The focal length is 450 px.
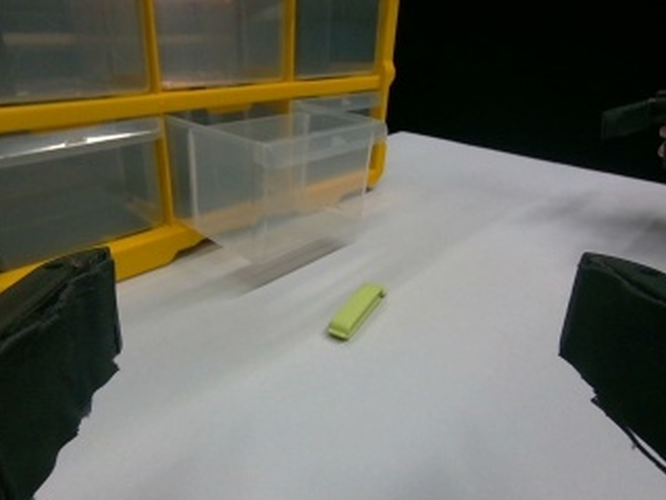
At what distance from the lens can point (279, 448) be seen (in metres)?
0.191

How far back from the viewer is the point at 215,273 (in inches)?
12.52

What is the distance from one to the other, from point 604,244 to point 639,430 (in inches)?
14.96

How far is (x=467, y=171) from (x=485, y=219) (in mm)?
161

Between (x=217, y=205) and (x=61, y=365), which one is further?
(x=217, y=205)

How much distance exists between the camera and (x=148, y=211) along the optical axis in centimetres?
31.4

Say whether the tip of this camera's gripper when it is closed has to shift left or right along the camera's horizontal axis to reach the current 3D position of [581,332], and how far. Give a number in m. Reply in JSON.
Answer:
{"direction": "right", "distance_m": 0.046}

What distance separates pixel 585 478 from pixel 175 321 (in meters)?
0.216

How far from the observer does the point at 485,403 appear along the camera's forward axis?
8.95 inches

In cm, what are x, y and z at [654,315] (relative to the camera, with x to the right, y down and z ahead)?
(5.1, 1.0, 7.6)

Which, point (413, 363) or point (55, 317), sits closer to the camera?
point (55, 317)

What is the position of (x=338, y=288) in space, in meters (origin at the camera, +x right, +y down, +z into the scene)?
(0.003, 0.027, 0.312)

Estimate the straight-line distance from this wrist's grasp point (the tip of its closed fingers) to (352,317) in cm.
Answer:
15.6

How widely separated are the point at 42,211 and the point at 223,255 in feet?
0.421

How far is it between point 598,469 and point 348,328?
128 millimetres

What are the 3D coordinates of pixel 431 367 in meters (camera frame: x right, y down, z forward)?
(0.053, 0.063, 0.247)

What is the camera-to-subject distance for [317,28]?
376mm

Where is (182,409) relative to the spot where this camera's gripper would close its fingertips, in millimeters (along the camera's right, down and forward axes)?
(-72, 68, 92)

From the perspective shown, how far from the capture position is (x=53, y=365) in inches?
2.64

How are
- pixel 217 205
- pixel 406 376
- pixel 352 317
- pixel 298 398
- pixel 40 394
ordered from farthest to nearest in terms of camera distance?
pixel 217 205, pixel 352 317, pixel 406 376, pixel 298 398, pixel 40 394

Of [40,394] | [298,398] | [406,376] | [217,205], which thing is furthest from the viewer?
[217,205]

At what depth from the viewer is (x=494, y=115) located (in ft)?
2.744

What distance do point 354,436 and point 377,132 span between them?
20.6 centimetres

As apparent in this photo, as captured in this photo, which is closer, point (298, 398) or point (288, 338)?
point (298, 398)

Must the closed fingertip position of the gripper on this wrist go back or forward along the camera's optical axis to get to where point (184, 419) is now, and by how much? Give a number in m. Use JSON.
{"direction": "forward", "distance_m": 0.086}

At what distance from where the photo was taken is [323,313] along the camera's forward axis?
11.16 inches

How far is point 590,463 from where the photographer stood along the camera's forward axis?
20.1 centimetres
